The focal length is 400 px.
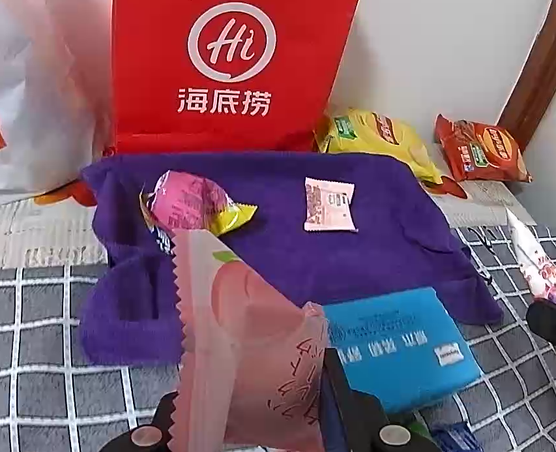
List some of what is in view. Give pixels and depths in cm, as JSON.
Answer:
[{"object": "red bag", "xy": [233, 40], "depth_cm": 35.3}]

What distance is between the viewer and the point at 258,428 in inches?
4.34

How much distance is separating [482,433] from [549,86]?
64.2 cm

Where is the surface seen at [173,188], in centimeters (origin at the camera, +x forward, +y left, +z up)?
(31.3, 8.3, 3.0)

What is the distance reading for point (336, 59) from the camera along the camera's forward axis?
0.388 m

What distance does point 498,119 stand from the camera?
2.291 feet

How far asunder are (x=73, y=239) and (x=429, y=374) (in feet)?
1.052

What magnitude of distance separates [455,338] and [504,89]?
59.3 centimetres

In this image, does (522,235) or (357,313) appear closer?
(522,235)

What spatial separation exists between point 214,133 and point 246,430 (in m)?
0.352

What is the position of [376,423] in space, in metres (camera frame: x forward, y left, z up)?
(0.079, -0.022, -0.043)

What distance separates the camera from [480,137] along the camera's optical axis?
61.1 centimetres

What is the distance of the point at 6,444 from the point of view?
0.188 m

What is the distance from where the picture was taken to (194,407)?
0.074 meters

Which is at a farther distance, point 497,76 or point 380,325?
point 497,76

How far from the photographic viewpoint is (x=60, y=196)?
37.3 cm

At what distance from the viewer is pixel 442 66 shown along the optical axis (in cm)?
57.3
